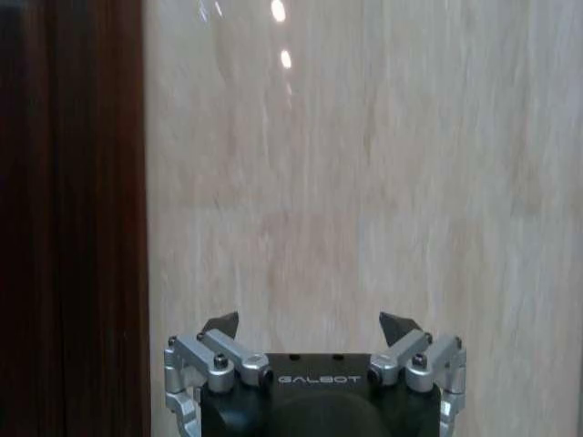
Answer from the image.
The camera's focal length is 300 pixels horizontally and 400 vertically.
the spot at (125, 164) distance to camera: 30.8 centimetres
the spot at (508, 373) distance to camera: 33.8 centimetres
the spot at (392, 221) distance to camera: 33.1 centimetres
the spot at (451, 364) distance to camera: 15.4 centimetres
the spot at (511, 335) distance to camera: 33.6 centimetres
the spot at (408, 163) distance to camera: 32.9 centimetres
